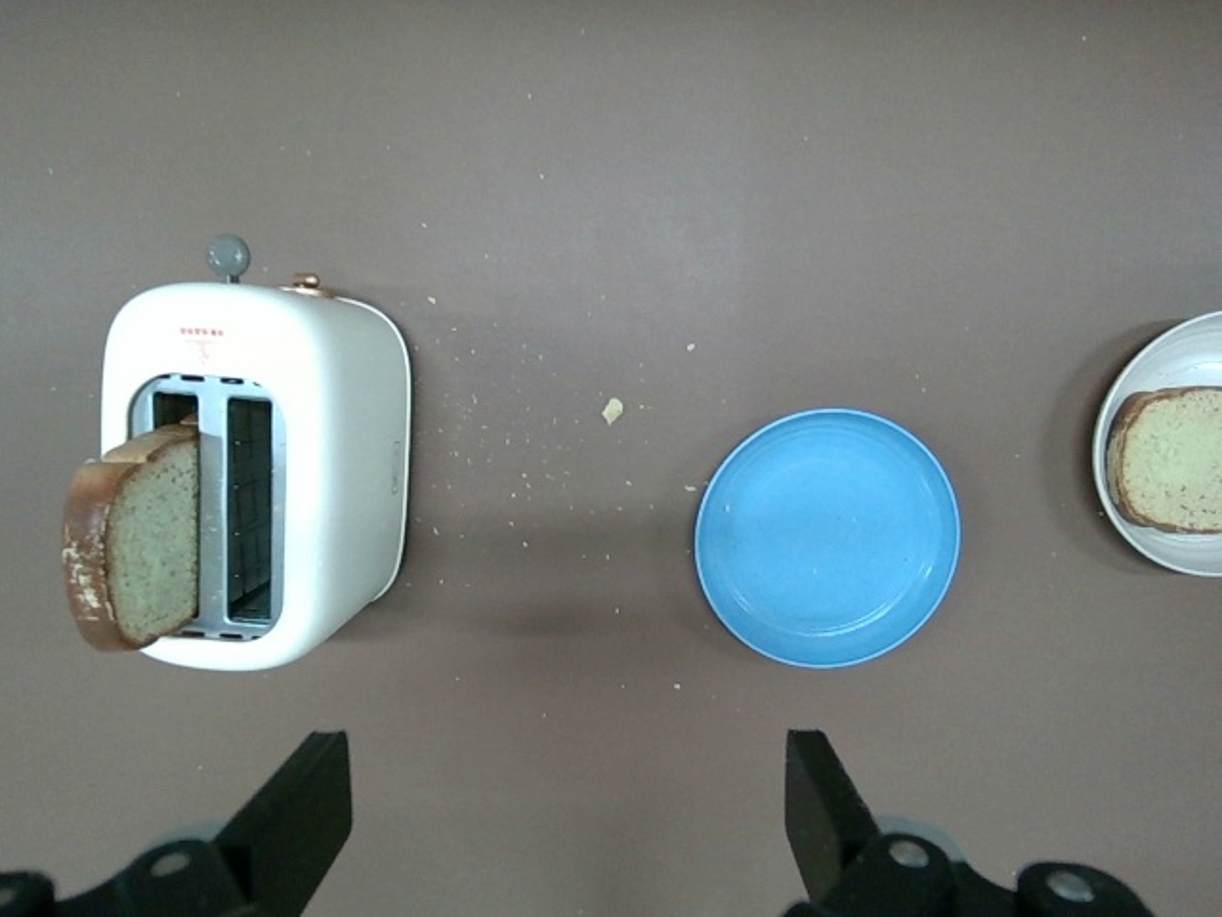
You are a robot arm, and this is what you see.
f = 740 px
Viewed in portrait after a clockwise quarter-turn, does the toaster near (291, 373) lie toward the bottom or top?
Answer: top
Would the claim that the slice near (134, 501) is smaller than the blue plate near (829, 514) be incorrect for the real objects?
Answer: no
Which is less likely to get stuck when fed through a small hole, the blue plate near (829, 514) or the slice near (134, 501)?
Answer: the slice
